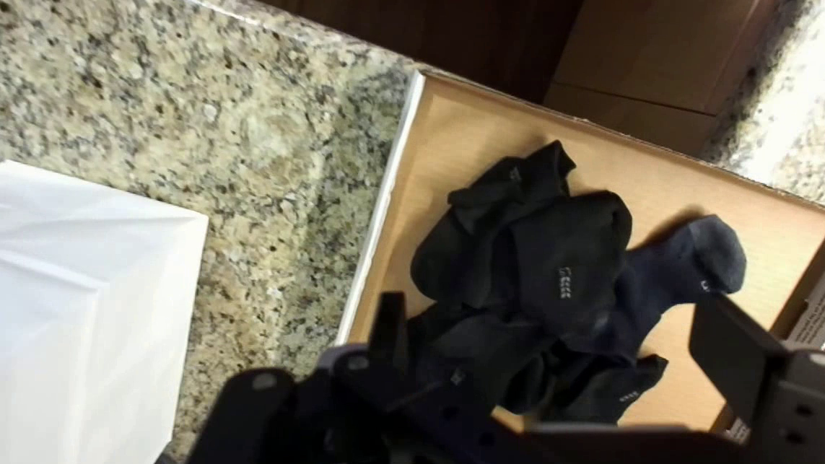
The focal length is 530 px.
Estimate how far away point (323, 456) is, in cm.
11.6
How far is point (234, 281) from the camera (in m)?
0.45
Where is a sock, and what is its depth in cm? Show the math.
Location: (686, 268)
Opposite edges: (570, 347), (735, 235)
Size in pixels = √((735 - 570)² + (347 - 235)²) = 199 px
Actual size ≈ 16.5 cm
Depth = focal length · actual size / size in pixels = 530 · 16.5 / 199 = 43.9 cm
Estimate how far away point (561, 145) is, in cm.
40.8
